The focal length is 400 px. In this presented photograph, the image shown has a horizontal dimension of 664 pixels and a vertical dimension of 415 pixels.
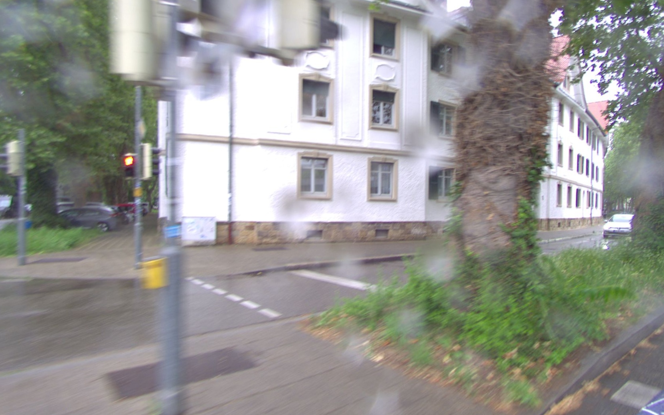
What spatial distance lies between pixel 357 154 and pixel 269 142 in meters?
3.78

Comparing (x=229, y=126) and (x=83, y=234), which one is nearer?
(x=229, y=126)

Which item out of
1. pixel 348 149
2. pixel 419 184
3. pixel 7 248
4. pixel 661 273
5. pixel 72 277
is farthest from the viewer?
pixel 419 184

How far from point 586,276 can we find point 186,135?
12.6 meters

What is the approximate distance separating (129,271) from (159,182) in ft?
30.9

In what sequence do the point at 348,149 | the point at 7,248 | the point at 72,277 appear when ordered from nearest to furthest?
the point at 72,277 → the point at 7,248 → the point at 348,149

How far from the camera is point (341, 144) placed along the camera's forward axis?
53.3 ft

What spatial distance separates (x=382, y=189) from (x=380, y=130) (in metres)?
2.44

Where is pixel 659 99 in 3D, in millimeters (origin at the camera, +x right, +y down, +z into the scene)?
(8092, -2567, 9746)

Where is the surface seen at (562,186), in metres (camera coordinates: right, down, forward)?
(17.70, -1.54, 30.15)

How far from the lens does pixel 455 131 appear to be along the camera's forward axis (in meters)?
5.03

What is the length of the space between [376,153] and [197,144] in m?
7.22

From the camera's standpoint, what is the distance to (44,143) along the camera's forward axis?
755 inches

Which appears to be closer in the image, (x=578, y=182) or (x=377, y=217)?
(x=377, y=217)

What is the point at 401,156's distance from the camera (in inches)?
686

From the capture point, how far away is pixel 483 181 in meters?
4.72

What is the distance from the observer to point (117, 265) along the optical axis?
10.6 m

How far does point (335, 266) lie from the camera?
36.2 ft

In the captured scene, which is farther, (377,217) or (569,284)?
(377,217)

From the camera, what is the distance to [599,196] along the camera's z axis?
1767 inches

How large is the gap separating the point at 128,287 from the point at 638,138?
1308 centimetres

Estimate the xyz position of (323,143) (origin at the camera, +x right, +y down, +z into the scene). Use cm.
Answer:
(-33, -248, 1590)

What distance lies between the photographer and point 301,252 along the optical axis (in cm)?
1283
